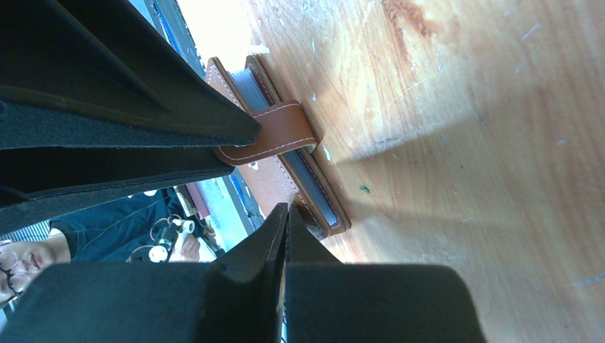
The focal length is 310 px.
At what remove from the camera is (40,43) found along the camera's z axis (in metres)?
0.080

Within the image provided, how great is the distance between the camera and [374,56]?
92 millimetres

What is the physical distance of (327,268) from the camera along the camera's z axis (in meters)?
0.034

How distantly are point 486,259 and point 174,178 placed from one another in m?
0.105

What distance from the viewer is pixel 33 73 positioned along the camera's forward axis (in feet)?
0.249

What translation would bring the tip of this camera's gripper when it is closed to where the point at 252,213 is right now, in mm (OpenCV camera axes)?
(-44, 26, 173)

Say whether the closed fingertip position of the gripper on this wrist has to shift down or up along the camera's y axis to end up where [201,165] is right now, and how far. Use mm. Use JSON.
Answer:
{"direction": "up", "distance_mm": 21}

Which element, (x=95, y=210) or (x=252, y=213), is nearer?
(x=252, y=213)

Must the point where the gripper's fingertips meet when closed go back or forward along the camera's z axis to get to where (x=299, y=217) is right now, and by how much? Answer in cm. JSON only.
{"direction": "back", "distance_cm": 2.8}

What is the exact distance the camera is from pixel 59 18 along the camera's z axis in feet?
0.261

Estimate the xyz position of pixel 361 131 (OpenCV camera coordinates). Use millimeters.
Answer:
(22, -14, 112)

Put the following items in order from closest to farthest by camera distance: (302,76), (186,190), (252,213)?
(302,76) < (252,213) < (186,190)

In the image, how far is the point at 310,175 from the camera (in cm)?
14.6

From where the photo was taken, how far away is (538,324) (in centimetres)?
8.0

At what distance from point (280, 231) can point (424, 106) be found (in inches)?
2.34

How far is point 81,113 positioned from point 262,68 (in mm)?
104

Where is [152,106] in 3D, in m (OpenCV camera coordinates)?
(-0.045, -0.019, 0.092)

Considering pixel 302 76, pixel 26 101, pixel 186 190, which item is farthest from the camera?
pixel 186 190

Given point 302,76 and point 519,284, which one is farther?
point 302,76

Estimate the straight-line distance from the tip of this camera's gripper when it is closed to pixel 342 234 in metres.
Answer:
0.033

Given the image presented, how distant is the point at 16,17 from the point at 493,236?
0.135 metres

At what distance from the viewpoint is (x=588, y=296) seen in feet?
0.218

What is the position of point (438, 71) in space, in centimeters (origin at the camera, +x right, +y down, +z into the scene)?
(3.4, -2.4, 7.6)

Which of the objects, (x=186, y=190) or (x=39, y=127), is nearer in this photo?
(x=39, y=127)

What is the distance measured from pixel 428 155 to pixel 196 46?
0.234 meters

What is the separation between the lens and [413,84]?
8.4cm
